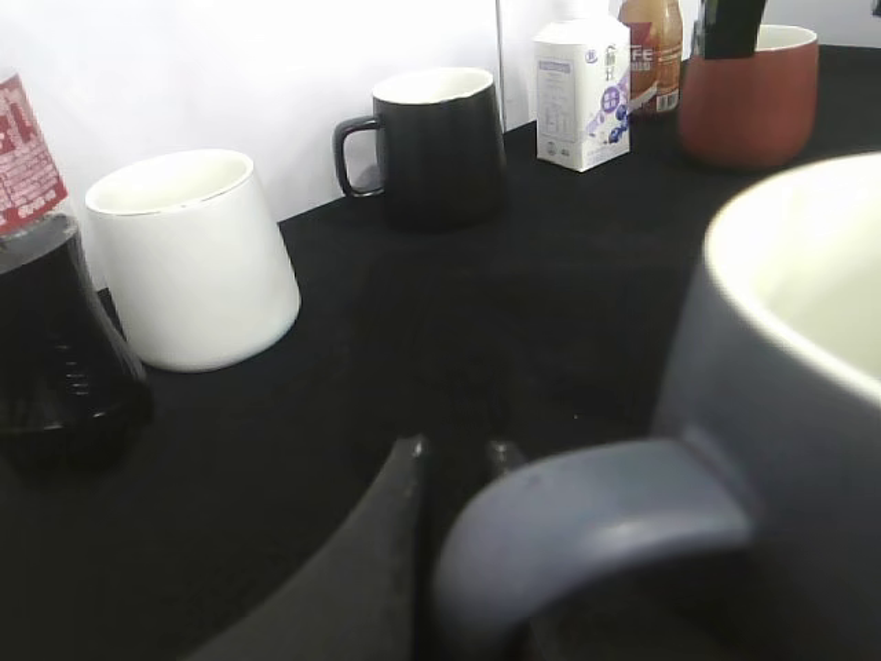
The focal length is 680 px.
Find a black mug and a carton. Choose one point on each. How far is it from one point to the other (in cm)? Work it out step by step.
Black mug: pixel (434, 145), depth ≈ 41.9 cm
Carton: pixel (582, 94), depth ≈ 47.5 cm
Offset across the image ≈ 11.4 cm
Depth offset = 47.5 - 41.9 = 5.6 cm
Straight-line distance = √(offset across the image² + depth offset²) = √(11.4² + 5.6²) = 12.7 cm
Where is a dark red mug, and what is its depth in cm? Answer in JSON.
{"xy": [750, 90], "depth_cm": 43.9}
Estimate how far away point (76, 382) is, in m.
0.262
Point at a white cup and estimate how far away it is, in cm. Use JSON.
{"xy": [193, 262], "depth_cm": 31.0}
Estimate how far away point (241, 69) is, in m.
0.429
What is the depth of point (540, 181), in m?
0.491
